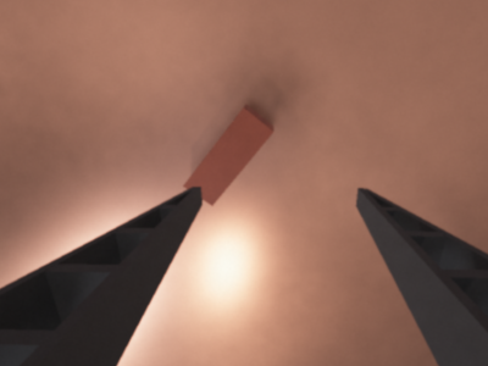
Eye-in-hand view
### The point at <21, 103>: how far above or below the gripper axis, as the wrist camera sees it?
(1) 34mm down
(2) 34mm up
2

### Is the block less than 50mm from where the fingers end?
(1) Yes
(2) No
2

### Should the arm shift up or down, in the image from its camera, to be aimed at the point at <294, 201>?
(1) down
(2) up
1

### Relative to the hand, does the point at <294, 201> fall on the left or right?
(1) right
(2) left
1

